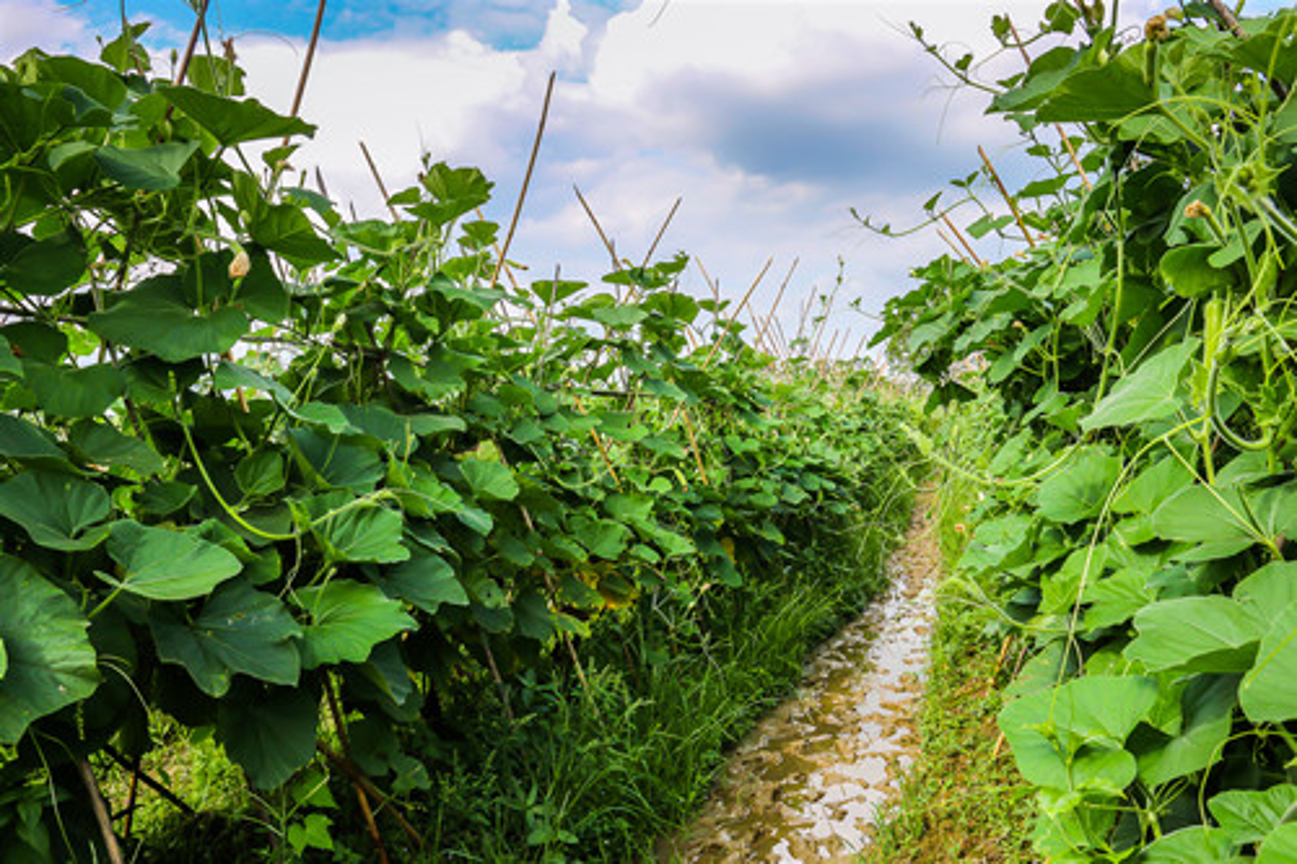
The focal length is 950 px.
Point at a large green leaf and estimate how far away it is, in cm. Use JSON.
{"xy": [1077, 732], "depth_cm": 129.8}
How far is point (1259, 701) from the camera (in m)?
1.08
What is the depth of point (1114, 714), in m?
1.29
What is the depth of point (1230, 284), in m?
1.36
